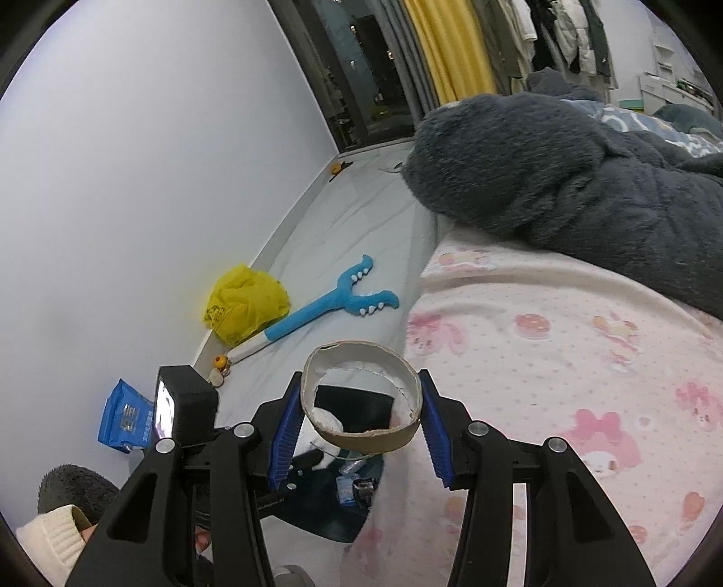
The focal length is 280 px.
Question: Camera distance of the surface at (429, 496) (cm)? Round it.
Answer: About 14 cm.

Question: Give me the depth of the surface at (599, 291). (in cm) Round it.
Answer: I'd estimate 17 cm.

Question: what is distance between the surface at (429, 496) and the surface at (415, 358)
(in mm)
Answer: Estimated: 121 mm.

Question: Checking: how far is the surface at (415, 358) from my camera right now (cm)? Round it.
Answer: Looks like 24 cm.

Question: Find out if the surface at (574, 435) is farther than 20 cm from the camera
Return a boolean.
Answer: false

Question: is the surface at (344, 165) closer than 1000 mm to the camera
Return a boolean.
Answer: false

